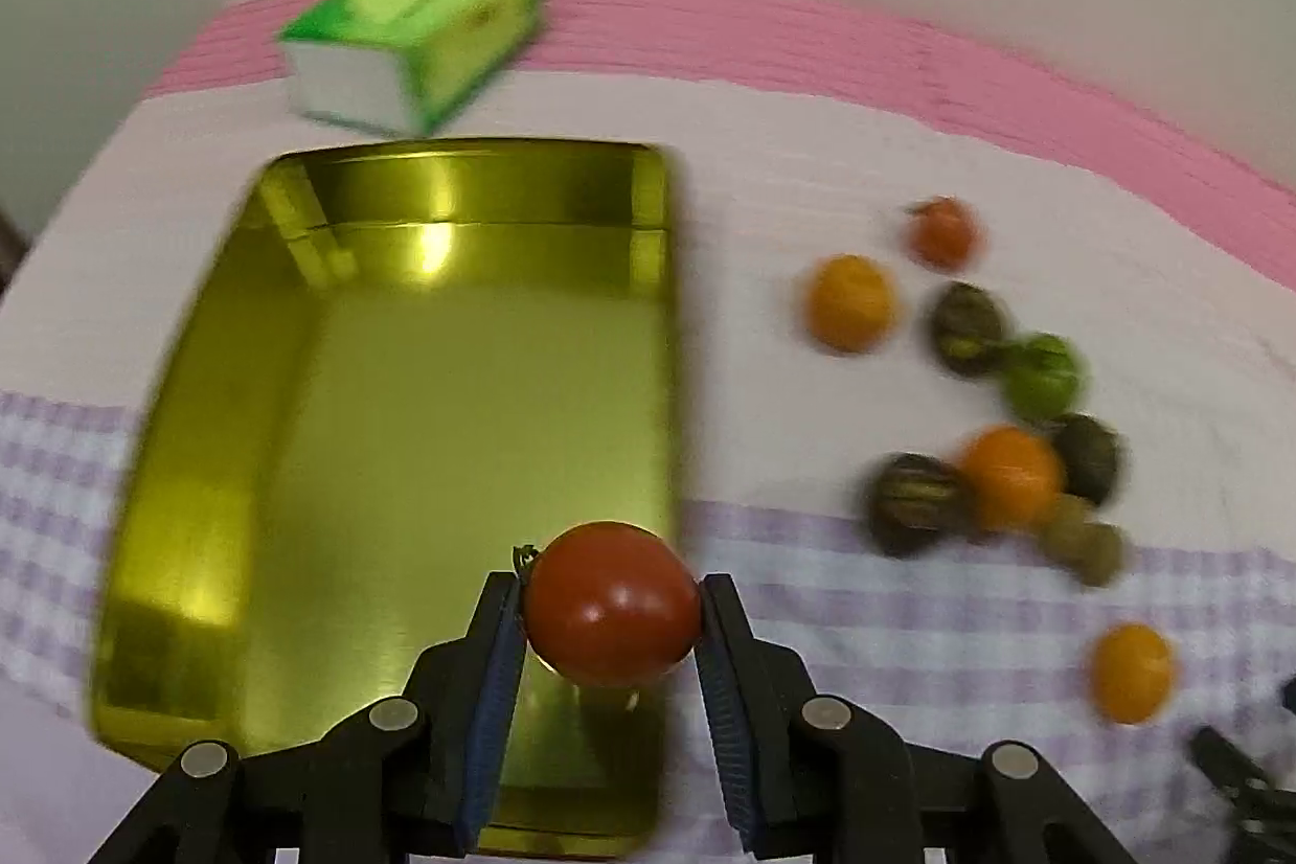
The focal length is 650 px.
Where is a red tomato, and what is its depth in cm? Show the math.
Pixel: (612, 611)
Edges: (523, 604), (699, 604)
Apparent span = 699 - 523 = 176 px
Real span ~ 3.0 cm
Distance from the camera = focal length * real span / apparent span = 650 * 3.0 / 176 = 11.1 cm
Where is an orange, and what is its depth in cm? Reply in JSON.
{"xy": [1013, 469], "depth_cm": 19.4}
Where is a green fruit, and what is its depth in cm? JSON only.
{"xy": [1042, 380], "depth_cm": 21.5}
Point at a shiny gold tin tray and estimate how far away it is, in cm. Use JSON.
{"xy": [419, 370], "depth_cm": 24.2}
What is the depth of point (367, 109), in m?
0.298
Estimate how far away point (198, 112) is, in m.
0.333
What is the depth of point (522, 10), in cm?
32.4
